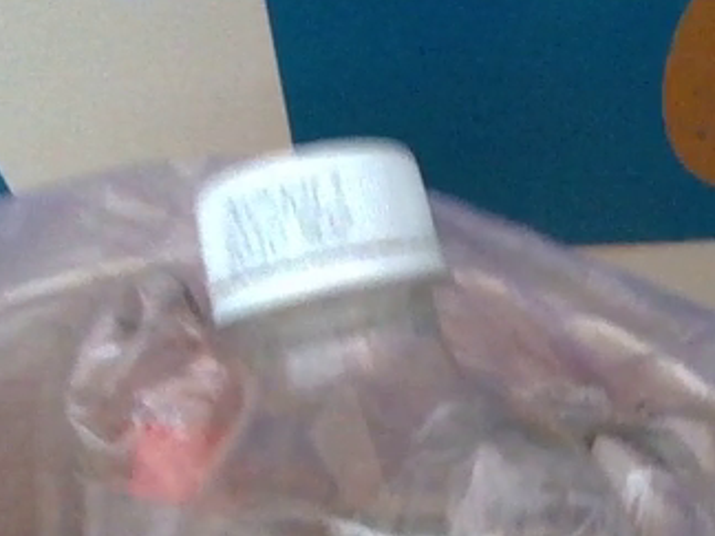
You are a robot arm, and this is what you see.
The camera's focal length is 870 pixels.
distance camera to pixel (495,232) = 6.9 in
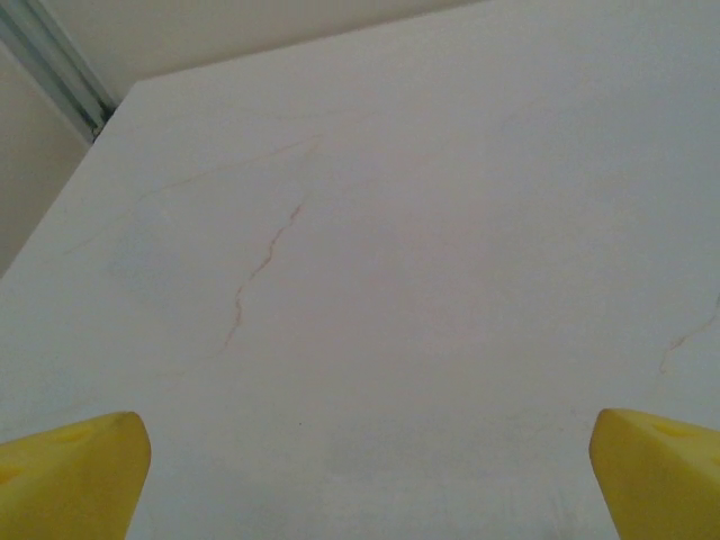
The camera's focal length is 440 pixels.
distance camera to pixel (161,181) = 12.4 in
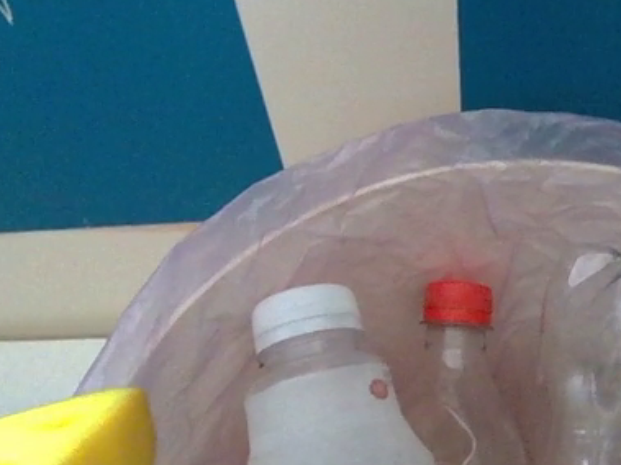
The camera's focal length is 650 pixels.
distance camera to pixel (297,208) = 9.3 in
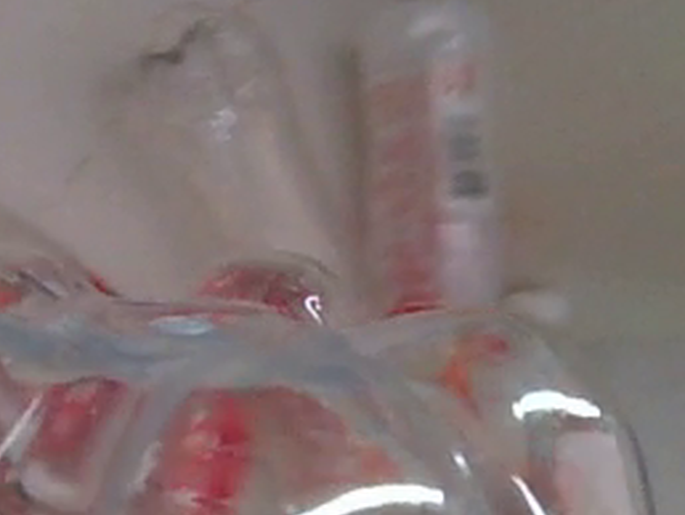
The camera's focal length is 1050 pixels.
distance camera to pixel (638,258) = 18.6 in
